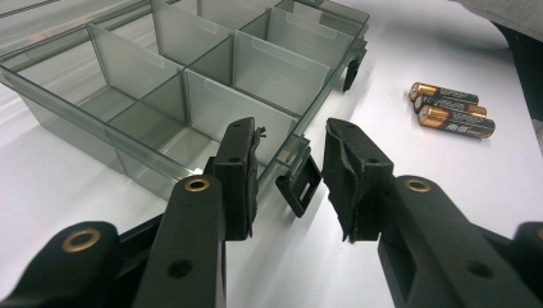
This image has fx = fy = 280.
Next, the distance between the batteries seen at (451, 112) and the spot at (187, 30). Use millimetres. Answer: 194
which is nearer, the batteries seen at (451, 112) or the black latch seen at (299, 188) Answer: black latch
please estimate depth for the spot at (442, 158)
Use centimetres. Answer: 18.9
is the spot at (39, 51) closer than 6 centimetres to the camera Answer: No.
